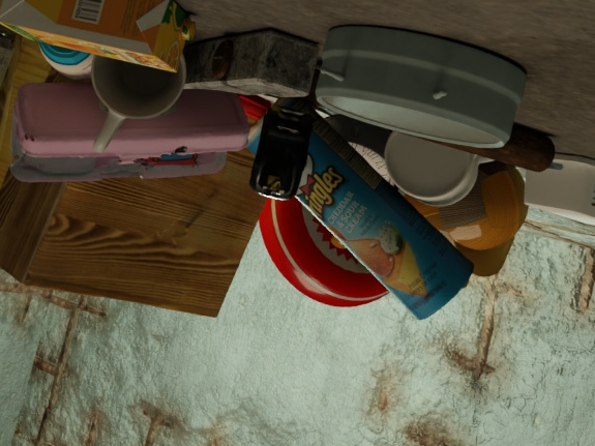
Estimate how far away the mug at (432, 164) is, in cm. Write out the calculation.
Opposite edges: (383, 154), (476, 181)
Actual span parallel to the image plane ~ 8.6 cm
Apparent span = sqrt((476 - 383)**2 + (181 - 154)**2) = 97 px
Focal length ~ 950 px
Distance from the camera = focal length * actual span / apparent span = 950 * 8.6 / 97 = 84.2 cm
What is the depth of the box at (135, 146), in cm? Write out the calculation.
Opposite edges: (12, 131), (249, 131)
Actual span parallel to the image plane ~ 20.9 cm
Apparent span = 249 - 12 = 237 px
Distance from the camera = focal length * actual span / apparent span = 950 * 20.9 / 237 = 83.8 cm
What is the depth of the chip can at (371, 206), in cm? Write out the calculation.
Opposite edges: (308, 153), (454, 297)
Actual span parallel to the image plane ~ 18.7 cm
Apparent span = sqrt((454 - 308)**2 + (297 - 153)**2) = 205 px
Distance from the camera = focal length * actual span / apparent span = 950 * 18.7 / 205 = 86.7 cm
